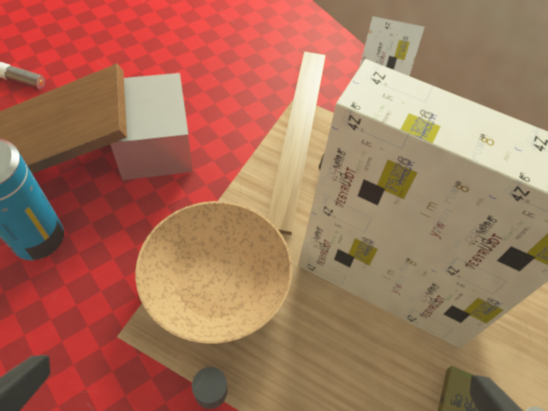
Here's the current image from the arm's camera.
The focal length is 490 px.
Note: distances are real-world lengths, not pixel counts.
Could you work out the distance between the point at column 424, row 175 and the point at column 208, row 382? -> ~249 mm
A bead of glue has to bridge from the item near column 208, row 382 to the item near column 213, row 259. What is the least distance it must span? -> ~20 mm
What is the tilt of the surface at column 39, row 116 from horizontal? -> ~21 deg
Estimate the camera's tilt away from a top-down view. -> ~33 deg
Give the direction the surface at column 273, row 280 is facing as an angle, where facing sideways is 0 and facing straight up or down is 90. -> ~46 deg
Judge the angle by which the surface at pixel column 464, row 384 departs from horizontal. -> ~0 deg
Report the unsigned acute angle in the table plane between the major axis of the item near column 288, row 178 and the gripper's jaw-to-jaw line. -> ~83 deg
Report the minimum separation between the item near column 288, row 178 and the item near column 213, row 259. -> ~24 mm
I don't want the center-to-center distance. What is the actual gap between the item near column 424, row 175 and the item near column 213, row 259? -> ~13 mm
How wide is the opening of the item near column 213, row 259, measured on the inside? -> ~142 mm
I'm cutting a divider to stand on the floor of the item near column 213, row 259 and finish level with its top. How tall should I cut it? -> ~36 mm
